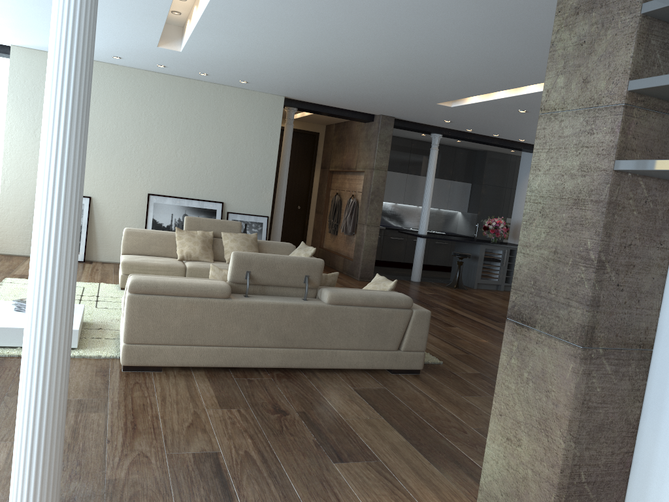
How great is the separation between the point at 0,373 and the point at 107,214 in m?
5.29

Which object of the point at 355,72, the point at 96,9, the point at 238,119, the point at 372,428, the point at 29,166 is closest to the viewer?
the point at 96,9

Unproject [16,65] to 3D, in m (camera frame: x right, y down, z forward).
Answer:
(-4.52, -2.64, 8.23)

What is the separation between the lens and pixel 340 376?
16.0 feet

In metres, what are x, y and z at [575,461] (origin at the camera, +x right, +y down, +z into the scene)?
(1.03, 0.90, 2.49)

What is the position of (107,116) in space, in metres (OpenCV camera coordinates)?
(-3.42, -2.02, 8.72)

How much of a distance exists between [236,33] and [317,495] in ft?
15.4

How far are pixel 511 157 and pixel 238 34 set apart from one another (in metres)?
9.60

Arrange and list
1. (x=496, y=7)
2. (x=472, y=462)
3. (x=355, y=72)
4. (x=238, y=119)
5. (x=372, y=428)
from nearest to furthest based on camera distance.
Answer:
(x=472, y=462)
(x=372, y=428)
(x=496, y=7)
(x=355, y=72)
(x=238, y=119)

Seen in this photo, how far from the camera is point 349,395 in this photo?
4.43 meters

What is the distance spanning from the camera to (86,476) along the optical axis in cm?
281

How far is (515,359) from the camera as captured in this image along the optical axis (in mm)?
2787

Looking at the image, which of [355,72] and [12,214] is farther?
[12,214]

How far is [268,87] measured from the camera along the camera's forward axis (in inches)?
354

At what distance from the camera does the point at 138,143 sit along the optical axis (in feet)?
29.3

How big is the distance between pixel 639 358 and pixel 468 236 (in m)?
11.5

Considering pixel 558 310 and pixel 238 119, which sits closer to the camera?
pixel 558 310

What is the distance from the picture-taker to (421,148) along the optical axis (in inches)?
536

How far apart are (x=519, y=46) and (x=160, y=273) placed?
478 cm

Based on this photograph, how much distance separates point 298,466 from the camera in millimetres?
3184

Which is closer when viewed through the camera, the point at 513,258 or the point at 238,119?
the point at 238,119

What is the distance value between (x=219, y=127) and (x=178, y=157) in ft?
2.68

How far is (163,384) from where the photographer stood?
13.6 ft
